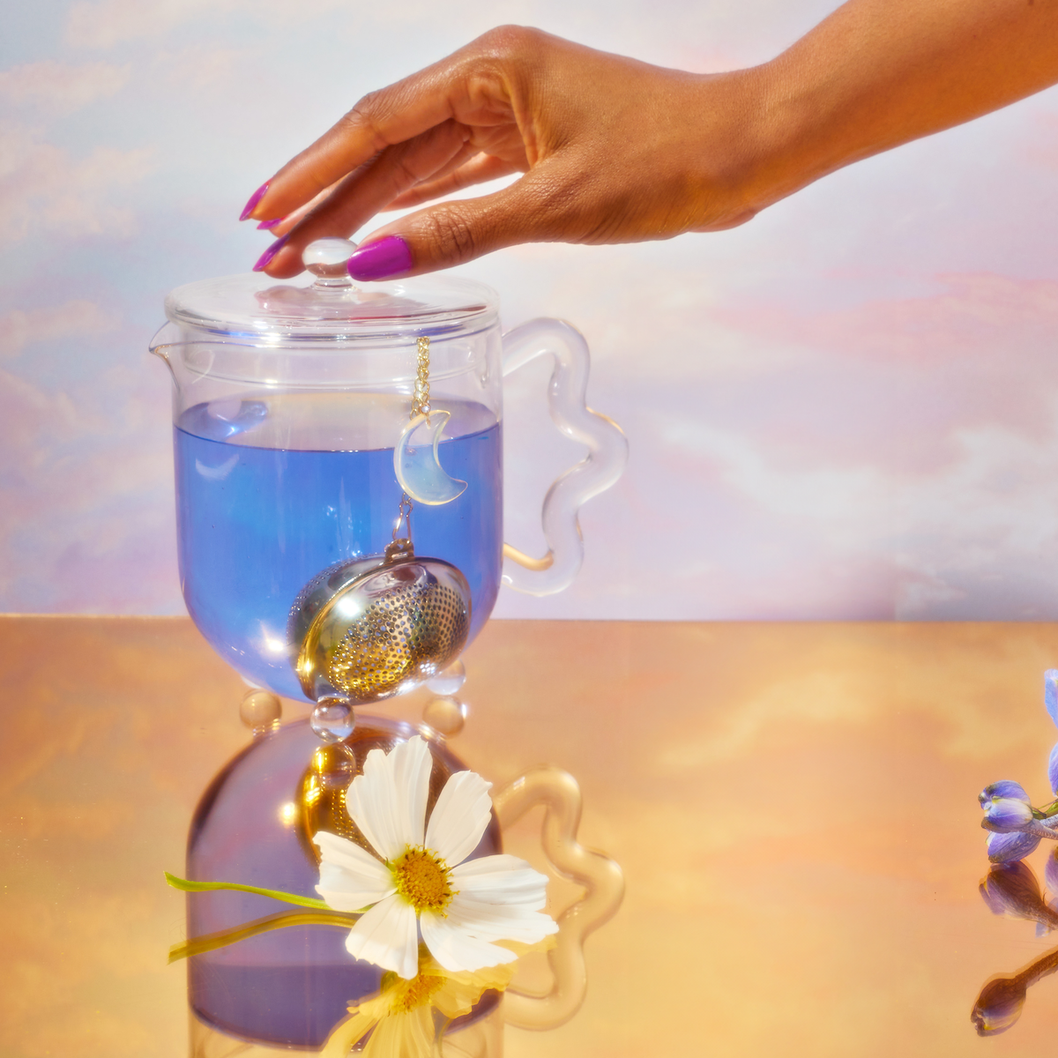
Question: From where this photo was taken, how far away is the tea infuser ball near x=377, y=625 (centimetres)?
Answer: 53.4

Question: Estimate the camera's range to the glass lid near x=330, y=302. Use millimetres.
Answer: 551

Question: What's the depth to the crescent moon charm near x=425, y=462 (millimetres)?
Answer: 537

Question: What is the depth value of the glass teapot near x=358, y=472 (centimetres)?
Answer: 54.0

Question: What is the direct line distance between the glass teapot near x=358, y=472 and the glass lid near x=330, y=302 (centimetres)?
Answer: 5.4

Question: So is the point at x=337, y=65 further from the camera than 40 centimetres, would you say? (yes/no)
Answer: yes

